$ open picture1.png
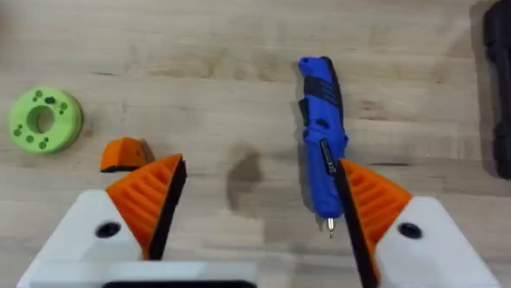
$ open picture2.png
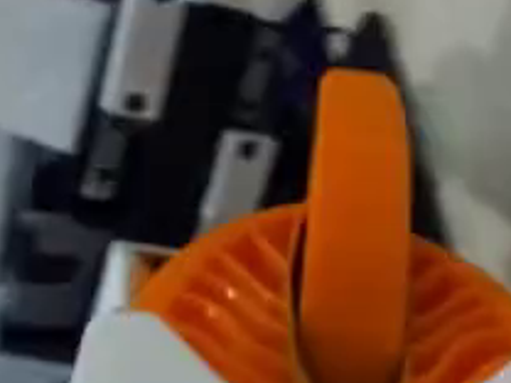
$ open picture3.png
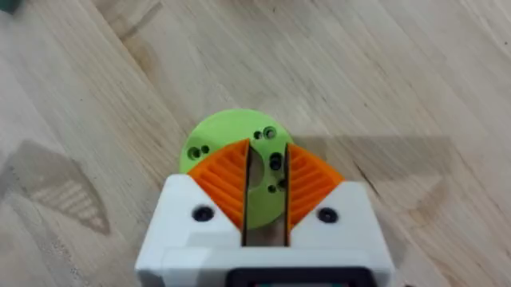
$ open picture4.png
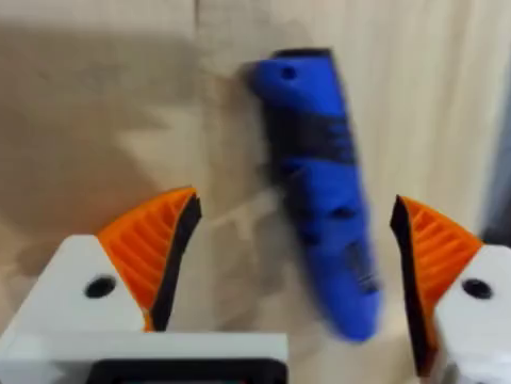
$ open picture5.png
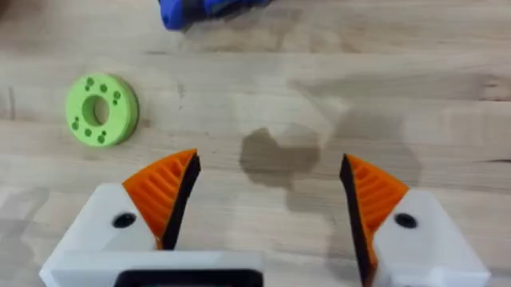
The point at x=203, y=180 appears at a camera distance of 14.1 inches.
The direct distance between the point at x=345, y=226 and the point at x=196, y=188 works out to 7.1 inches.
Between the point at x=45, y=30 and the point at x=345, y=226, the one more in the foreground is the point at x=345, y=226.
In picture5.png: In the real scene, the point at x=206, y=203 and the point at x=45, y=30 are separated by 12.1 inches, point to point.
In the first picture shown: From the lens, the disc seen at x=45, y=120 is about 16.9 inches away.
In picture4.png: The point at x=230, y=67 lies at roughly 7.6 inches from the camera.
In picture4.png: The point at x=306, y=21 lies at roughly 8.3 inches from the camera.
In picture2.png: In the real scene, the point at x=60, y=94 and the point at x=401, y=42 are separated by 10.7 inches, point to point.
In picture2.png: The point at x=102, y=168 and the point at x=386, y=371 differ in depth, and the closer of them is the point at x=386, y=371.
